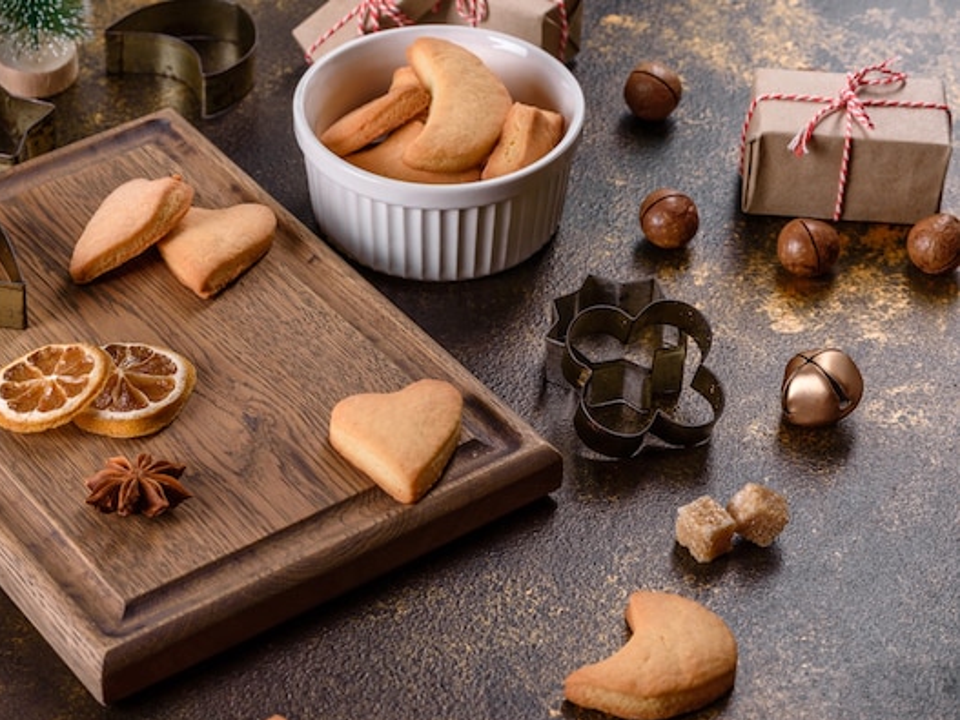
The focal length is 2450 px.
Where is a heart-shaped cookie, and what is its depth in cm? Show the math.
Pixel: (399, 434)
Opposite edges: (334, 447), (459, 423)
Size in pixels = sqrt((459 - 334)^2 + (447 - 423)^2) = 127 px
Real size: about 4.6 cm
Depth = focal length * real size / size in pixels = 2450 * 4.6 / 127 = 88.7 cm
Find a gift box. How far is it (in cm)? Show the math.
Pixel: (846, 146)
Opposite edges: (742, 146), (949, 144)
Size in pixels = sqrt((949 - 742)^2 + (146 - 144)^2) = 207 px
Real size: about 8.6 cm
Depth = focal length * real size / size in pixels = 2450 * 8.6 / 207 = 101.8 cm
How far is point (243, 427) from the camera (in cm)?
91.2
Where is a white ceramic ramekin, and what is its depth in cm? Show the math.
Pixel: (436, 210)
Opposite edges: (301, 144), (567, 185)
Size in pixels = sqrt((567 - 301)^2 + (185 - 144)^2) = 269 px
Real size: about 10.9 cm
Depth = focal length * real size / size in pixels = 2450 * 10.9 / 269 = 99.3 cm
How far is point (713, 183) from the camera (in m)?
1.063
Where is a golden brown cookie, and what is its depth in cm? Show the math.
Pixel: (660, 662)
Opposite edges: (572, 702), (729, 629)
Size in pixels = sqrt((729 - 572)^2 + (702 - 629)^2) = 173 px
Real size: about 5.9 cm
Depth = focal length * real size / size in pixels = 2450 * 5.9 / 173 = 83.6 cm
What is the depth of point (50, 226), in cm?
100.2
